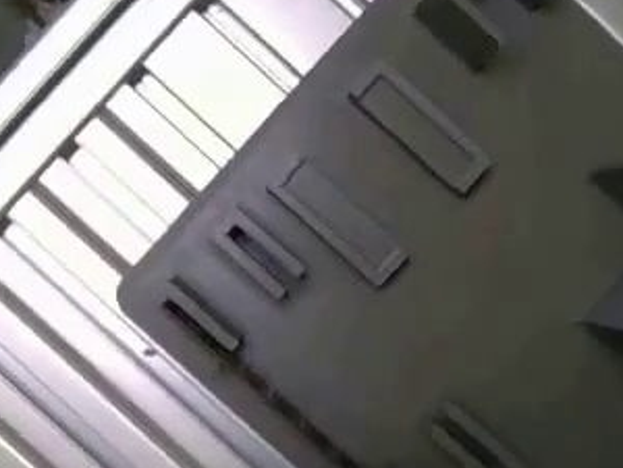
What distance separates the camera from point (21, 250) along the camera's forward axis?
0.320m

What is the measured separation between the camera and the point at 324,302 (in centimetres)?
31.8

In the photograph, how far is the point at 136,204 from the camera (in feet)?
1.060

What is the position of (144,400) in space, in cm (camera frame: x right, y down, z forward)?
(-6.6, 6.6, 31.9)

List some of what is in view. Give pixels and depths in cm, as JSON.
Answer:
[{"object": "tray", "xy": [534, 248], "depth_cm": 32.4}]

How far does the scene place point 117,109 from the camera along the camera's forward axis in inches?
12.73

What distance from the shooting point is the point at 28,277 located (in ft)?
1.046

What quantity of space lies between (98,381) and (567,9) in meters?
0.235

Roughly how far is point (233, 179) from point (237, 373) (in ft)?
0.245

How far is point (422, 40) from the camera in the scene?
324mm

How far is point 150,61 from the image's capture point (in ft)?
1.064

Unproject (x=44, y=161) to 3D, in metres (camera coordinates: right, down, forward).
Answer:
(-0.106, -0.029, 0.321)

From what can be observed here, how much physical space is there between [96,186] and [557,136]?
0.597 ft

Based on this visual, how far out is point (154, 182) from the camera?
1.060ft

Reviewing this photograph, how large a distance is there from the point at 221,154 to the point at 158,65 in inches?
1.68
